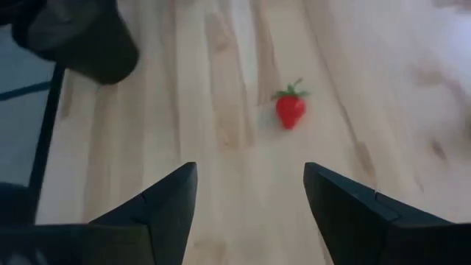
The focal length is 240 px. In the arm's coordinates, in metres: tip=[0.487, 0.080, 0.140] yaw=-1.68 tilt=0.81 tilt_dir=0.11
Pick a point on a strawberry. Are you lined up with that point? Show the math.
Strawberry: at (290, 109)
Going straight down, the gripper lands at: (278, 209)
Offset right in the image ≈ 0.020 m
Offset up in the image ≈ 0.099 m
Image right, in the arm's axes = (cos(yaw), sin(yaw)) = (cos(-1.68), sin(-1.68)) = (-0.109, -0.994)
Image up, in the arm's axes = (-sin(yaw), cos(yaw)) = (0.994, -0.109)
Move = offset right × image right + offset up × image up = 0.020 × (-0.109, -0.994) + 0.099 × (0.994, -0.109) = (0.096, -0.031) m
New position = tip + move = (0.487, 0.080) + (0.096, -0.031) = (0.583, 0.049) m
Distance to move = √(0.096² + (-0.031)²) = 0.101 m
Lined up (within 0.02 m)? 0.101 ≥ 0.02, so no
